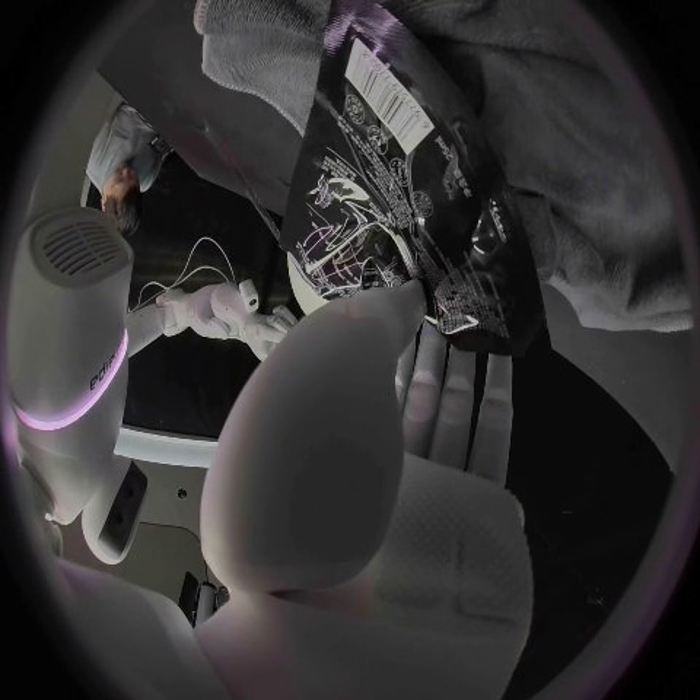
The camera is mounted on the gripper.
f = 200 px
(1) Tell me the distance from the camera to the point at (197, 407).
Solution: 130.3cm.
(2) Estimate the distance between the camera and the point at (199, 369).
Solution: 118.3cm.
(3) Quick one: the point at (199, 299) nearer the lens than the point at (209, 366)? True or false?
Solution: True.
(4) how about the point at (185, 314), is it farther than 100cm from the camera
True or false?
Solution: False.
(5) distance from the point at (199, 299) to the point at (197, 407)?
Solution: 128.9cm.
